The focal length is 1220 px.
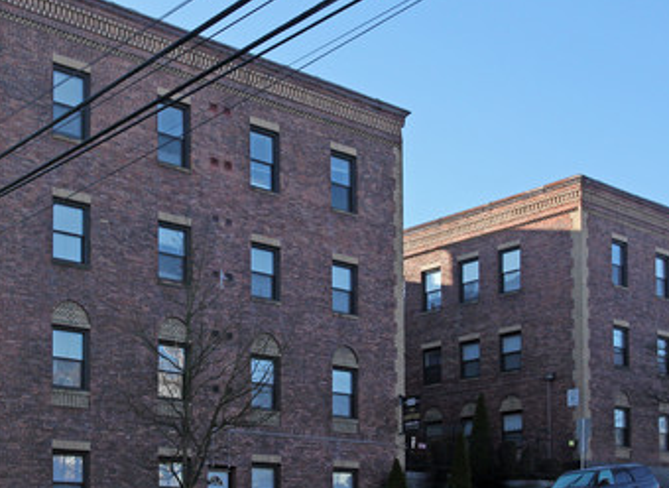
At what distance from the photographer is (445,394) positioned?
4831cm

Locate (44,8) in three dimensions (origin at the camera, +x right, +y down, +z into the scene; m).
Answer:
(-7.16, -5.82, 29.70)

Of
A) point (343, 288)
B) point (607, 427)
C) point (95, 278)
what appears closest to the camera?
point (95, 278)

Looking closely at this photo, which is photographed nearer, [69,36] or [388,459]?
[69,36]

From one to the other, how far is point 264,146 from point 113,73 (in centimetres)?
564

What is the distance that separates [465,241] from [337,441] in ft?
51.9

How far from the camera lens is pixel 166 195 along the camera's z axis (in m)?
31.8

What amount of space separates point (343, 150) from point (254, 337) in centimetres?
708

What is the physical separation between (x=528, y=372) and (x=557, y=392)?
142cm

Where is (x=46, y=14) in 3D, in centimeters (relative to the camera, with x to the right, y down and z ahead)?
(-712, -568, 2973)

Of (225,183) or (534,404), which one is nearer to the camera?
(225,183)

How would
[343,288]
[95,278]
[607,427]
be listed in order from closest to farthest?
[95,278]
[343,288]
[607,427]

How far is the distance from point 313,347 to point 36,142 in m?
10.5

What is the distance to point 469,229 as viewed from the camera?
48927mm

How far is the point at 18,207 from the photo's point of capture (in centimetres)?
2843

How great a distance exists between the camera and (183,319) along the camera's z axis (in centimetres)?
3105

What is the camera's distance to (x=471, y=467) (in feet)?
134

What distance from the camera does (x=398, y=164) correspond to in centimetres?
3890

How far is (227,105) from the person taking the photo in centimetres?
3360

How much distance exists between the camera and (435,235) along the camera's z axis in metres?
50.1

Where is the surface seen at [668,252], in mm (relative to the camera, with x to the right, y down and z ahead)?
(13041, 349, 49463)

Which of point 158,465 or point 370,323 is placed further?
point 370,323

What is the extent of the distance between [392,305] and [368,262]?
5.59 ft
